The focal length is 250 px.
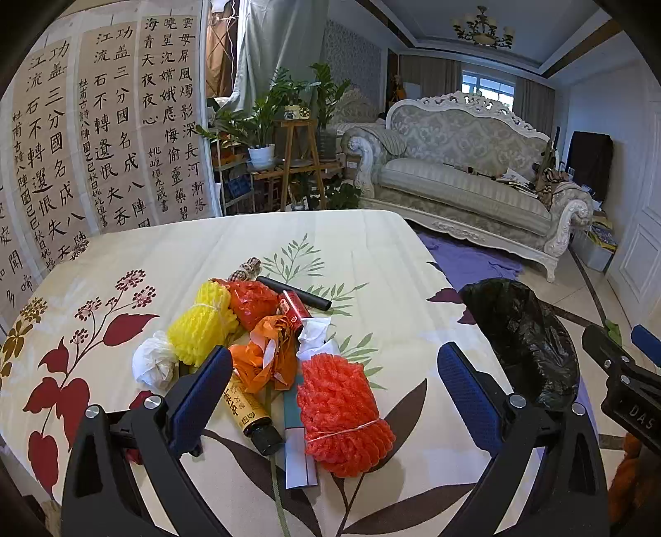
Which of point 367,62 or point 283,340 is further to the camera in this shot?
point 367,62

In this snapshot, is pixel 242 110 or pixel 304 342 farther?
pixel 242 110

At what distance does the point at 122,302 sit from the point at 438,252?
5.259ft

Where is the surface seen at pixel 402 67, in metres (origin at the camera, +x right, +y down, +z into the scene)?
(1.505, -4.603, 3.970)

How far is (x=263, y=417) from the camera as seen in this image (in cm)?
15.1

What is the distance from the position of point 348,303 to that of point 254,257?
5.50 inches

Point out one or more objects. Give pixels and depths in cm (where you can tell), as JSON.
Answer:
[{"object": "small red can", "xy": [294, 310], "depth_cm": 23.3}, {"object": "white plastic wad", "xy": [151, 366], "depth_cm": 16.0}, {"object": "black cap", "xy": [265, 437], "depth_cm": 13.9}, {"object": "yellow foam net", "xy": [202, 326]}, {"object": "table", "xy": [186, 248], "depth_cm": 36.4}, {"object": "red-orange foam net", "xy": [342, 413]}]

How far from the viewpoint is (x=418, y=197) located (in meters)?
1.61

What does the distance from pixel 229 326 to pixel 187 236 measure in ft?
0.90

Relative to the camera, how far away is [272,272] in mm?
316

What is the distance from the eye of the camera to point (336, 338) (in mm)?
234

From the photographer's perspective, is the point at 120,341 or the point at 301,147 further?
the point at 301,147

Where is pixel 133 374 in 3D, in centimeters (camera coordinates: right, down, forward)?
(-19.7, 9.5, 17.7)

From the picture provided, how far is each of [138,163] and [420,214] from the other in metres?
1.69

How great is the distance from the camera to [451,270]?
1.37 m

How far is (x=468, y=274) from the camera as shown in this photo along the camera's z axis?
1340 mm

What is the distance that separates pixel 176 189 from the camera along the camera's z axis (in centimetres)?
94.8

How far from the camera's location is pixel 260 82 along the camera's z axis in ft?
3.88
